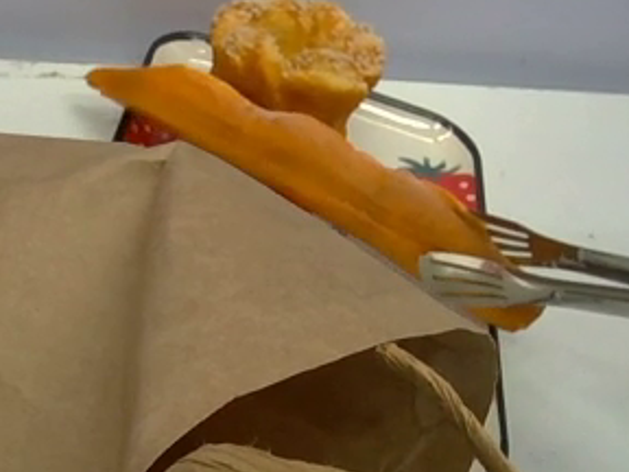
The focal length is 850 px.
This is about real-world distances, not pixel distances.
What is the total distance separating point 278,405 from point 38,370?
14.7 cm

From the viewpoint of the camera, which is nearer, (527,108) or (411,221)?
(411,221)

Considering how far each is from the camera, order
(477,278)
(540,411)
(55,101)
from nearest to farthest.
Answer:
(477,278)
(540,411)
(55,101)

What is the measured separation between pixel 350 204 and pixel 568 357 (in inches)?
7.63

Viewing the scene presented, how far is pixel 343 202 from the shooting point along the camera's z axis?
0.507 m

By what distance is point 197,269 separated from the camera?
0.529 ft

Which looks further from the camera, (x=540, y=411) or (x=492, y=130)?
(x=492, y=130)

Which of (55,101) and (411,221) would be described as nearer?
(411,221)

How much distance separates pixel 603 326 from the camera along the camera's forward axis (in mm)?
623

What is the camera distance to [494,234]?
0.496 meters

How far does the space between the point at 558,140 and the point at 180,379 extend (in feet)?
2.307

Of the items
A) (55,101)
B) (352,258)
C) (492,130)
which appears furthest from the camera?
(492,130)

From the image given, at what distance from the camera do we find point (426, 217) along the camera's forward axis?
1.630ft

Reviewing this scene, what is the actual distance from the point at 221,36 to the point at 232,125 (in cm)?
8.4

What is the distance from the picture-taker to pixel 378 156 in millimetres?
668

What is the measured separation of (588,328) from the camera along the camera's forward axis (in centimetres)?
61.5

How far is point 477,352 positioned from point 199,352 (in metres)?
0.054

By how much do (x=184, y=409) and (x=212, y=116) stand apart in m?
0.416

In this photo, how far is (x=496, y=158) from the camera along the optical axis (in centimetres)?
73.2

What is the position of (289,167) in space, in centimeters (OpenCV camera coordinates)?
(-1.6, -3.9, 51.3)

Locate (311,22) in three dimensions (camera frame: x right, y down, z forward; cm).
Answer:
(-0.5, -14.3, 60.9)

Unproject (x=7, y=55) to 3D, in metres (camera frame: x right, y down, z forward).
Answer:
(-0.228, -0.134, 0.627)

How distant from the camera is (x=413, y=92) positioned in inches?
30.10
